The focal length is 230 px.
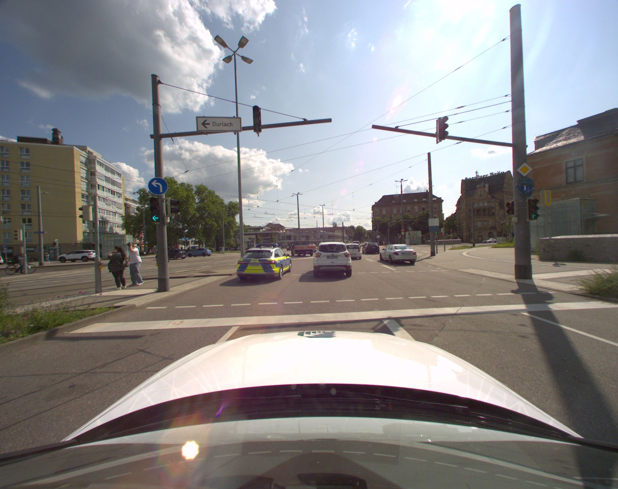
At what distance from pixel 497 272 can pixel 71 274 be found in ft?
85.6

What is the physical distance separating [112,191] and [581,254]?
8206 centimetres

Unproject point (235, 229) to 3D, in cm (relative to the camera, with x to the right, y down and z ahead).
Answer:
(-2675, -476, 7962)

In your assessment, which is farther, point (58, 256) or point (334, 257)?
point (58, 256)

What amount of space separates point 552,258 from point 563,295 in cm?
1064

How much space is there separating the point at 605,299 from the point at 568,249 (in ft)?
34.0

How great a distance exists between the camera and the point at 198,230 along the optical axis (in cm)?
6918

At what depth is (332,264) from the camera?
10174 millimetres

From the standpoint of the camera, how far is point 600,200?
75.8 feet

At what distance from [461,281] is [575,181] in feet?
93.0

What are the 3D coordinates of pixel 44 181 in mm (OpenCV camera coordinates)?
(-53254, -11994, 45850)

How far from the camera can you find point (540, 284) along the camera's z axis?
26.5ft

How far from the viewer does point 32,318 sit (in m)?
4.70

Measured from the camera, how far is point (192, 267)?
57.5 ft

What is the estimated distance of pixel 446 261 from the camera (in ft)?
57.4

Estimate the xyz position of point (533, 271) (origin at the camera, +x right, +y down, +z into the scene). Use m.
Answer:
(10.11, 1.28, 10.63)

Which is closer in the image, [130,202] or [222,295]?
[222,295]

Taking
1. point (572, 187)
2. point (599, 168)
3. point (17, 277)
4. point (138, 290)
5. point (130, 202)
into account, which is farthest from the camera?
point (130, 202)

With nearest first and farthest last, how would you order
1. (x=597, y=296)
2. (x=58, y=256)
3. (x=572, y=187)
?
(x=597, y=296) → (x=572, y=187) → (x=58, y=256)

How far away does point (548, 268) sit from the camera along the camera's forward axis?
11161mm

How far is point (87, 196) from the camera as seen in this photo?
51318 mm

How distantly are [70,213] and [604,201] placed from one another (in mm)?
81776
